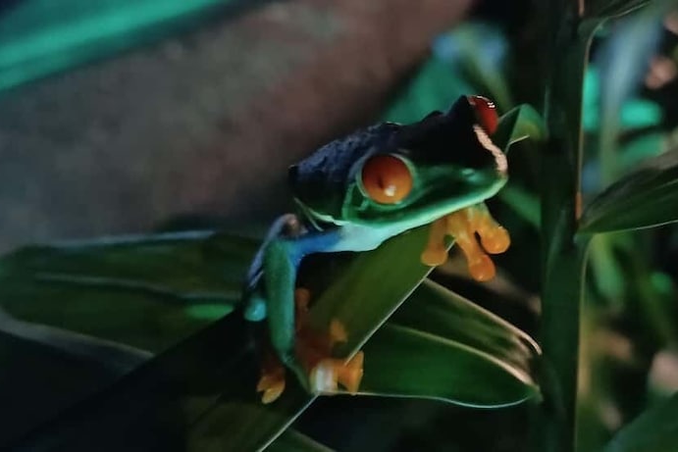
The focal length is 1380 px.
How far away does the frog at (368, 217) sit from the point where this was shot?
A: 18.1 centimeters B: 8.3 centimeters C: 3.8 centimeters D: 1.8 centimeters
A
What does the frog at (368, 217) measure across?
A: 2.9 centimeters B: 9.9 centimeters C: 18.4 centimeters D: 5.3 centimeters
A
